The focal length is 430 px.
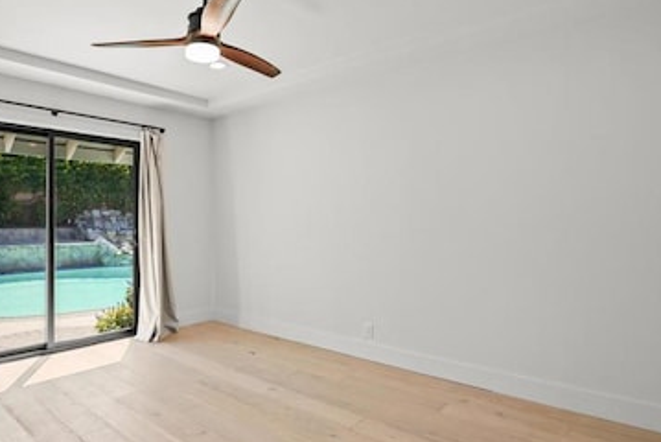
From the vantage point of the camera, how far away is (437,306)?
3.54 m

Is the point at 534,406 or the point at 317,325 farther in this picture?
the point at 317,325

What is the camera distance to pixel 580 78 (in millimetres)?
3111

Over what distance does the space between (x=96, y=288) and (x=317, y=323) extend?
2.27 metres

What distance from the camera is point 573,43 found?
3139 mm

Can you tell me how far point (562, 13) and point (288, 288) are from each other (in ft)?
9.70

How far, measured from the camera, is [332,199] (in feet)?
13.3

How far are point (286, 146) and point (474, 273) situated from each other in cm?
210

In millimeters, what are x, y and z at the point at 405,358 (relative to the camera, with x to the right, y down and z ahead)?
(557, 1127, 3637)

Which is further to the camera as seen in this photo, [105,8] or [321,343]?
[321,343]

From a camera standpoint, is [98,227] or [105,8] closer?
[105,8]

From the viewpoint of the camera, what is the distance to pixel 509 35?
329 centimetres

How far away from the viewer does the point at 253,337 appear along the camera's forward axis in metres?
4.25

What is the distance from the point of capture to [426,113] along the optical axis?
3617 mm

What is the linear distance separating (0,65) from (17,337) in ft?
7.81

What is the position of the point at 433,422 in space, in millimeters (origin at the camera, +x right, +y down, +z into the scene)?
(574, 1219, 2703)

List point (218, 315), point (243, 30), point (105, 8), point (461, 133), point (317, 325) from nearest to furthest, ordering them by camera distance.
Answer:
point (105, 8), point (243, 30), point (461, 133), point (317, 325), point (218, 315)

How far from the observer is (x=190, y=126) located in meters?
4.70

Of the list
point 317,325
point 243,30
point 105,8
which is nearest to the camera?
point 105,8

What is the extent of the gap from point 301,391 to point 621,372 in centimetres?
192

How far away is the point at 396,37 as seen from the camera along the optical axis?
3285mm

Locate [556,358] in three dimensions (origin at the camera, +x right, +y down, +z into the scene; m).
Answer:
(1.39, 0.90, 3.11)

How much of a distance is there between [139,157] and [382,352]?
304 centimetres
